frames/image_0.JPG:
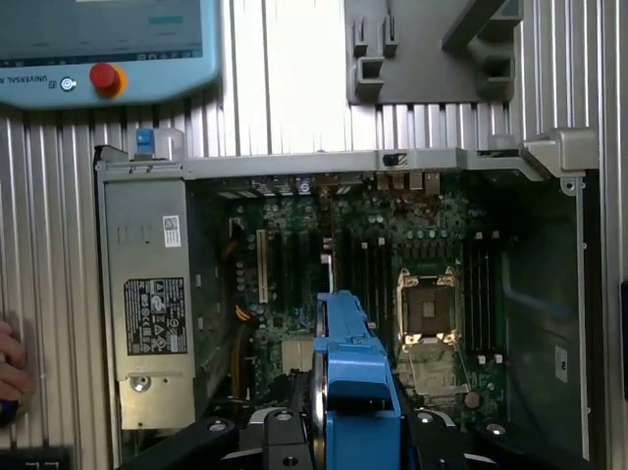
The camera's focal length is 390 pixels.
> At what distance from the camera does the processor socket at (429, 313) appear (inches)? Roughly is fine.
Roughly 18 inches.
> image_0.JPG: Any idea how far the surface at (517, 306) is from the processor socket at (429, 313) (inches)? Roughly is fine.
They're about 4 inches apart.
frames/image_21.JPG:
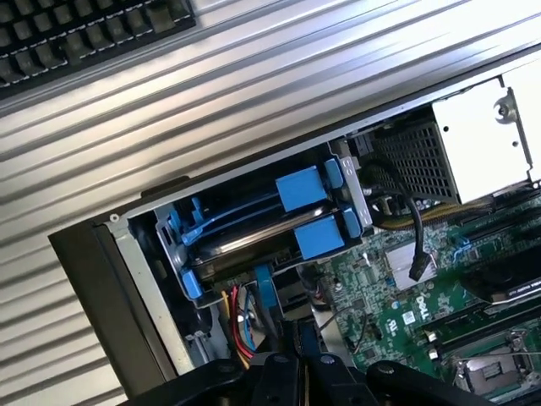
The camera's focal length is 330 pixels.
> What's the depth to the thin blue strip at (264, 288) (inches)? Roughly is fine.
8 inches.
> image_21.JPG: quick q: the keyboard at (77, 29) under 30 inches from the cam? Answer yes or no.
Yes.
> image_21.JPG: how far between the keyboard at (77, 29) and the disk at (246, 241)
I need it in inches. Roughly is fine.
It comes to 10 inches.
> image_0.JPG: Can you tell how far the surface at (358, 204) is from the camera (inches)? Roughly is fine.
Close to 18 inches.
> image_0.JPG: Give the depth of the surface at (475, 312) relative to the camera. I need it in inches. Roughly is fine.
Close to 18 inches.
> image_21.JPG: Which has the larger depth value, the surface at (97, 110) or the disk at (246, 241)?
The surface at (97, 110), I'd say.
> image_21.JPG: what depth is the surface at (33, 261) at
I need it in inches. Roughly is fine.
Approximately 14 inches.
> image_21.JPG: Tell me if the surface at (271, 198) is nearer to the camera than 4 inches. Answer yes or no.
No.
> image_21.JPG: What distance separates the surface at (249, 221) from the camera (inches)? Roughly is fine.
The surface at (249, 221) sits about 9 inches away.
